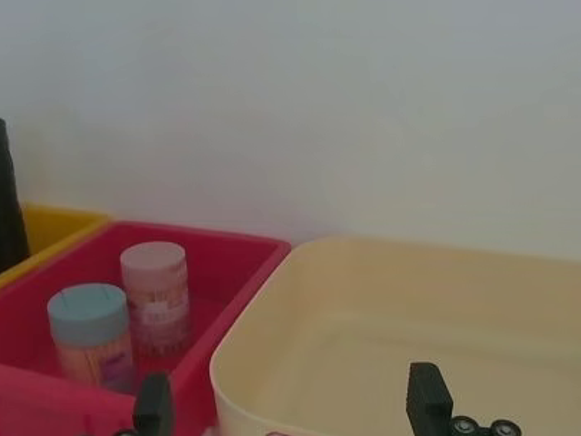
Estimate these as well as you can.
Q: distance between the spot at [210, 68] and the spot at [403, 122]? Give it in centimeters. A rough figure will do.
16 cm

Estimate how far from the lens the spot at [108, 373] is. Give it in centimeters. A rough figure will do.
35 cm

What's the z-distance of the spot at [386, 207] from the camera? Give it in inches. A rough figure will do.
19 in

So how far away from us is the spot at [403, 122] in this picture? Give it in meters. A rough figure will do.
0.45 m

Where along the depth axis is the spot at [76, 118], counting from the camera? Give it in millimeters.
527 mm

